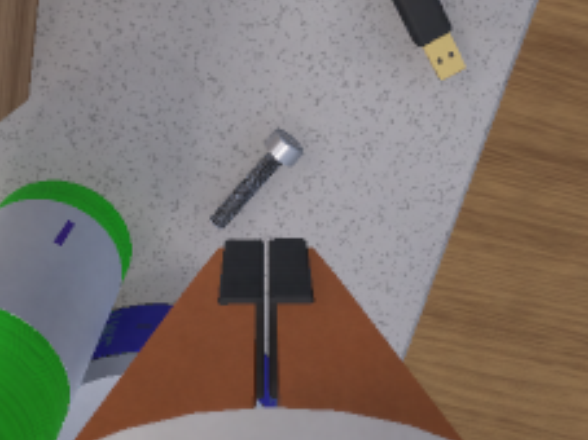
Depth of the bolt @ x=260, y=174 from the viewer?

About 0.205 m

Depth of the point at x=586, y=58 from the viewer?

About 0.981 m

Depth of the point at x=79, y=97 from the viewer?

About 0.202 m

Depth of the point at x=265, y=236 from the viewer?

About 0.224 m

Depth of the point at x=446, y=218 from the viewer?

About 0.222 m

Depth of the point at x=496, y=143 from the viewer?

About 1.036 m

